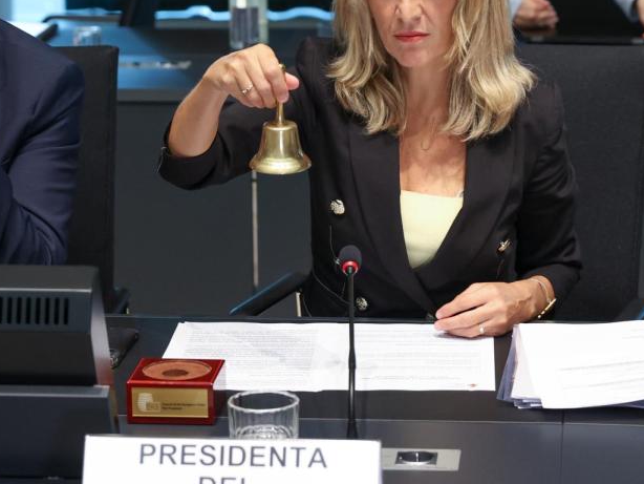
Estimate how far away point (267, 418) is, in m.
3.24
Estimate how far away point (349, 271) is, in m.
3.41
